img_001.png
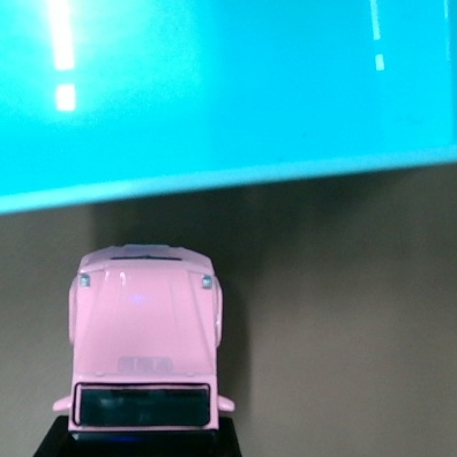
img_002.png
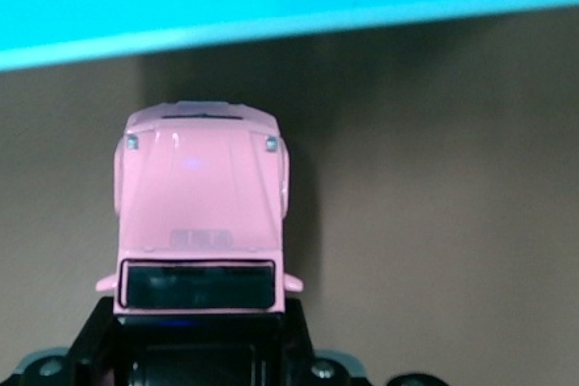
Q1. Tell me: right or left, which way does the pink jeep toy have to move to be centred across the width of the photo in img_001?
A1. right

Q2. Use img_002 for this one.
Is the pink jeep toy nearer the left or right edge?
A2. left

